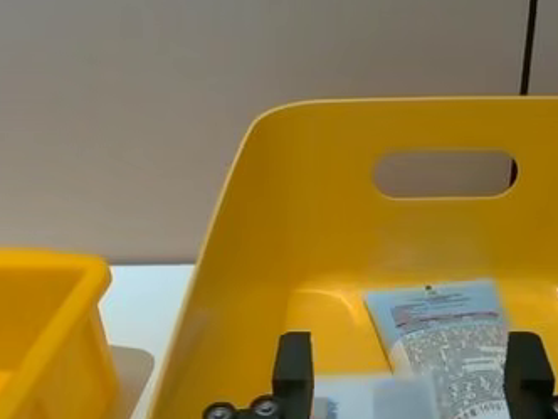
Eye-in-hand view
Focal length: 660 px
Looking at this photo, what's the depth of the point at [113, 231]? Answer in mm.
That's 436 mm.
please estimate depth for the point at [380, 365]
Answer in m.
The camera is 0.347 m from the point at [380, 365].
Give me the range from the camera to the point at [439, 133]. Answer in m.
Estimated at 0.341 m.
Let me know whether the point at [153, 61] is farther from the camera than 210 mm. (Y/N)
Y.
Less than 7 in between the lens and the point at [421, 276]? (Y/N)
N.
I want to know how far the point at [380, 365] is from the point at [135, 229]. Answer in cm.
The distance is about 18.2 cm.
